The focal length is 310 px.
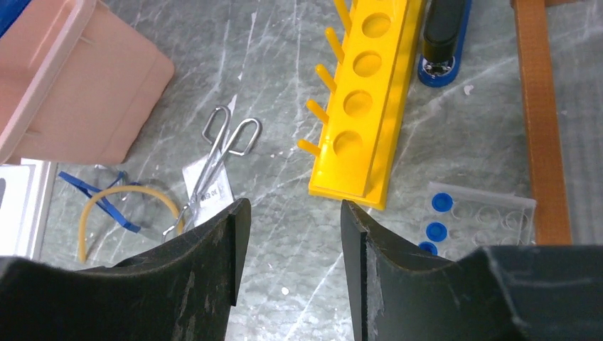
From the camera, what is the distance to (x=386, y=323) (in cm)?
6.9

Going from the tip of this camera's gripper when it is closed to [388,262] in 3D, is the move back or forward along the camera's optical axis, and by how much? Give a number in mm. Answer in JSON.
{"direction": "back", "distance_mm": 78}

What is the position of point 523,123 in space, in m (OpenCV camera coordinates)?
(0.188, -0.039, 0.266)

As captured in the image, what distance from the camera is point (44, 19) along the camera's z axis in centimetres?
48.0

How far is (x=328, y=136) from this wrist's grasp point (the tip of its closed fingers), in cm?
9.4

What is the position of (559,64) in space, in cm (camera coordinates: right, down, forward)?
(21.7, -9.0, 26.2)

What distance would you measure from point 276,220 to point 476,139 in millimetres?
211

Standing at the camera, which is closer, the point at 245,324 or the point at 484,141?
the point at 484,141

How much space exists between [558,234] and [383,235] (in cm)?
20.8

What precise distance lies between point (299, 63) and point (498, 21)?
0.668 ft

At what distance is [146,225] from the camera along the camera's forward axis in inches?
15.77

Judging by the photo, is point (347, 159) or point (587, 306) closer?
point (587, 306)

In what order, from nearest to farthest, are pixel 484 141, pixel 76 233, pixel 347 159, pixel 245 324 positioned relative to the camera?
pixel 347 159 → pixel 484 141 → pixel 245 324 → pixel 76 233

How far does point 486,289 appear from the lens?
35 millimetres

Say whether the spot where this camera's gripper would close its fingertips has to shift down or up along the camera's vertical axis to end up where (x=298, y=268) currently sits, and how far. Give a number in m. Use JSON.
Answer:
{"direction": "down", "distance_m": 0.083}

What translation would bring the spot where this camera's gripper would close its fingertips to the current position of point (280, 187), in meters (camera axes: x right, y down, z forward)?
(-0.023, 0.002, 0.190)

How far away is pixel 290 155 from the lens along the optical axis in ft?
1.12

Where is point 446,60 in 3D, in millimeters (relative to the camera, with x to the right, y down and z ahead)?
(119, -92, 261)

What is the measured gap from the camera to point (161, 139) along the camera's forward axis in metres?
0.42

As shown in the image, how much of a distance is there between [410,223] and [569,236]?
114 mm

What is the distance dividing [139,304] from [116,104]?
0.39 meters

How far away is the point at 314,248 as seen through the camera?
1.028ft

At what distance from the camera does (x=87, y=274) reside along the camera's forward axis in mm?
44

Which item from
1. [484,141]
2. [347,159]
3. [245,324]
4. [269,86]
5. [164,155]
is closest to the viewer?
[347,159]

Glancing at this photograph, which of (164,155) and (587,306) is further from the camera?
(164,155)

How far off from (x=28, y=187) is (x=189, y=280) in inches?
22.92

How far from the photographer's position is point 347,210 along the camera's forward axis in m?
0.13
